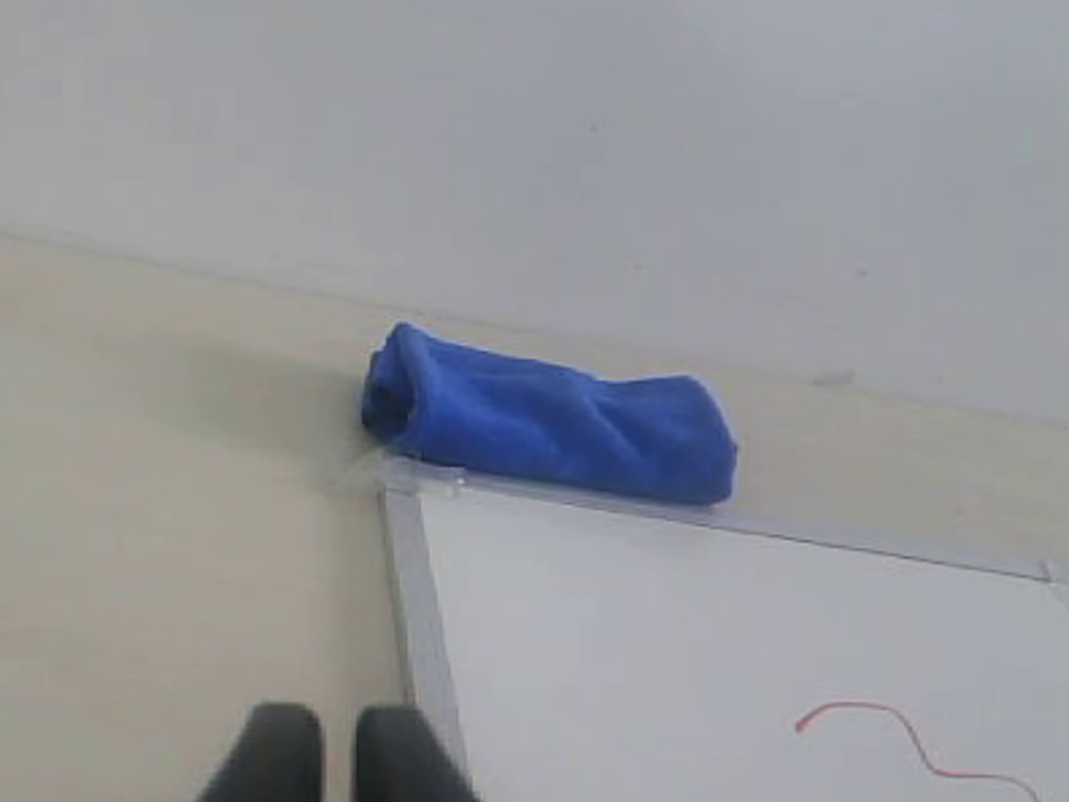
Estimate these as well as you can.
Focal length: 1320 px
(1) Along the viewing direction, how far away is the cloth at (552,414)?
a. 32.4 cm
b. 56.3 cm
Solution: b.
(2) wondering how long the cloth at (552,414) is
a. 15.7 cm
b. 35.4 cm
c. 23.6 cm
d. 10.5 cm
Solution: a.
